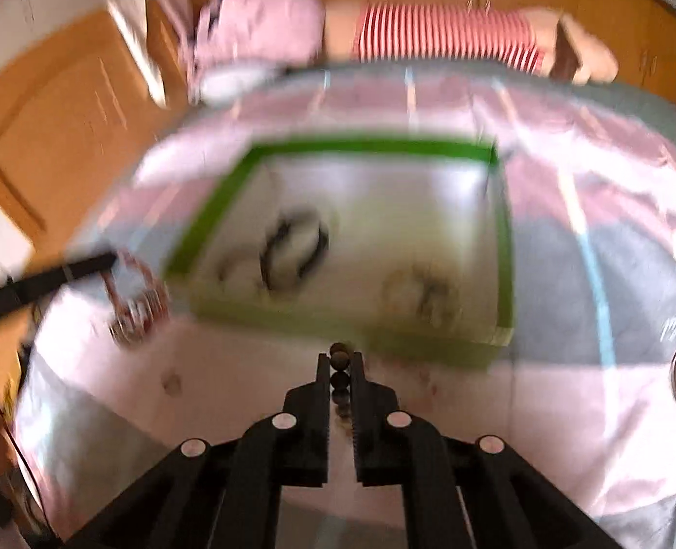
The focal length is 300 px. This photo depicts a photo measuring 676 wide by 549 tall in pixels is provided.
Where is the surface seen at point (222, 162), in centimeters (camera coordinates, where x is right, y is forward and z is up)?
(-19.8, 46.5, 19.5)

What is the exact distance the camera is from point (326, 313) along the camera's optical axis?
0.179 m

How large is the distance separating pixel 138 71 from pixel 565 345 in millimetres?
944

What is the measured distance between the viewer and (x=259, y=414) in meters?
0.216

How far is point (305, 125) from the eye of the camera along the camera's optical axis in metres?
0.455

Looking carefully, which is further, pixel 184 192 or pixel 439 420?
pixel 184 192

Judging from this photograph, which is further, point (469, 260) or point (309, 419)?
point (469, 260)

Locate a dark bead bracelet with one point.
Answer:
[340,359]

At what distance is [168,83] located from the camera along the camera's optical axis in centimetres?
59.6

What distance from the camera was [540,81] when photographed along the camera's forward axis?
1.641ft

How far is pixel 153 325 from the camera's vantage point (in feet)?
0.954

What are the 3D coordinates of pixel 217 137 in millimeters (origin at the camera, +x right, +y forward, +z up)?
(-245, 534, 282)

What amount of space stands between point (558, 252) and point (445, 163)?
0.148 meters

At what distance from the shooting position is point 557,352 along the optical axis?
0.622 ft

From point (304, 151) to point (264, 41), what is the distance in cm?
48.7

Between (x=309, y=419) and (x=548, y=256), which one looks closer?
(x=309, y=419)

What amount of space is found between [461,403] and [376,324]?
95 mm

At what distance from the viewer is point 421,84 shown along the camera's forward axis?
505 mm
